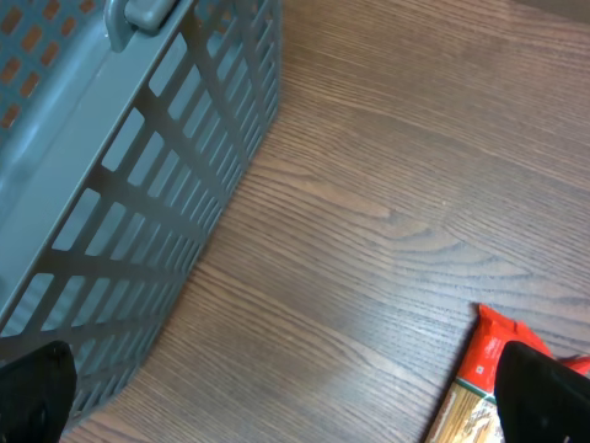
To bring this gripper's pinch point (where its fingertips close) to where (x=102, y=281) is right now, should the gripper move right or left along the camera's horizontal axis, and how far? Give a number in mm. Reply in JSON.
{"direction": "left", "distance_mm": 93}

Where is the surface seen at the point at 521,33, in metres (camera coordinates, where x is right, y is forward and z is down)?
(0.226, 0.404, -0.187)

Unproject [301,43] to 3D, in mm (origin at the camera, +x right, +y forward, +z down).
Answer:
(7, 421, -187)

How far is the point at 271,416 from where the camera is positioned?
350 millimetres

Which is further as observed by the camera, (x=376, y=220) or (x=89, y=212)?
(x=376, y=220)

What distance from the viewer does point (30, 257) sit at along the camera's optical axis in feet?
0.41

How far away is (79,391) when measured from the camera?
232 mm

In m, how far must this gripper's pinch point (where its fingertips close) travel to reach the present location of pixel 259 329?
0.28

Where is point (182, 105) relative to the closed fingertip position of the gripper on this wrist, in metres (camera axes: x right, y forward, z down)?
(-0.051, 0.099, -0.091)

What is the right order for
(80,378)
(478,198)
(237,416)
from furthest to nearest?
(478,198) → (237,416) → (80,378)

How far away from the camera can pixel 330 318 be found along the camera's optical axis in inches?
14.28

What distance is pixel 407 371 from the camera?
34.9cm

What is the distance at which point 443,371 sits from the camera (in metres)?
0.35

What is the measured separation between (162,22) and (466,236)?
0.32 meters

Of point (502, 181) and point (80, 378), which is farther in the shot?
point (502, 181)

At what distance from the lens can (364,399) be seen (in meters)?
0.35

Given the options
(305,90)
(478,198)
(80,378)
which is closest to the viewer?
(80,378)

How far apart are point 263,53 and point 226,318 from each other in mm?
231

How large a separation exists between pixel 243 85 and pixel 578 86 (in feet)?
1.10

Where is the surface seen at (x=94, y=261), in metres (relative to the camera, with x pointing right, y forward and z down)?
(-0.091, 0.177, 0.018)

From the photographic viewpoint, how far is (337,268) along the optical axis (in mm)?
371

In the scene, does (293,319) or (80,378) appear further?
(293,319)

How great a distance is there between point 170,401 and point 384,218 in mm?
259

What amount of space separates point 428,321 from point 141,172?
278mm

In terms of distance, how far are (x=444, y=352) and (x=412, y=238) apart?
10.3cm

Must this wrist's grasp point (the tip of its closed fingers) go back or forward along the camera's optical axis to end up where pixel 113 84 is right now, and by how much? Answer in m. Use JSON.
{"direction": "forward", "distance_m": 0.042}

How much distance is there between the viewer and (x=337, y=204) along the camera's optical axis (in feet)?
1.26
